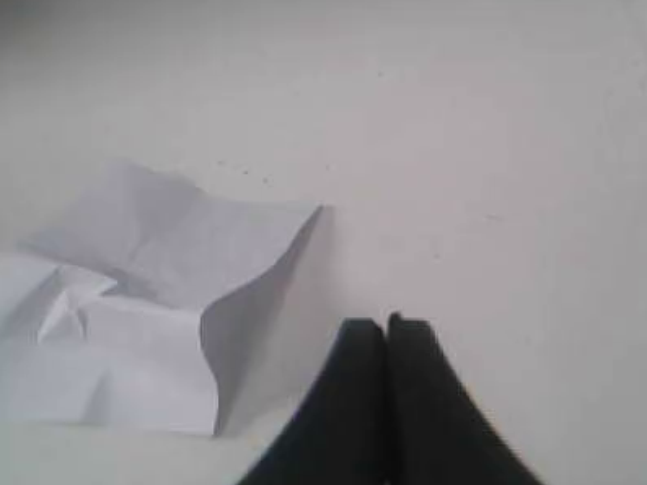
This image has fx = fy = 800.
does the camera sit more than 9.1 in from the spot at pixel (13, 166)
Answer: yes
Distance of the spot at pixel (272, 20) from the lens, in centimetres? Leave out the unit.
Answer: 48.9
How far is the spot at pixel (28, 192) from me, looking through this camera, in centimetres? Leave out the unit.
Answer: 40.1
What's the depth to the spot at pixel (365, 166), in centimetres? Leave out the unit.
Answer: 37.8
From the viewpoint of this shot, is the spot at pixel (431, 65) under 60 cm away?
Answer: yes
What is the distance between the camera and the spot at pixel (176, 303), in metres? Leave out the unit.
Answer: 0.304
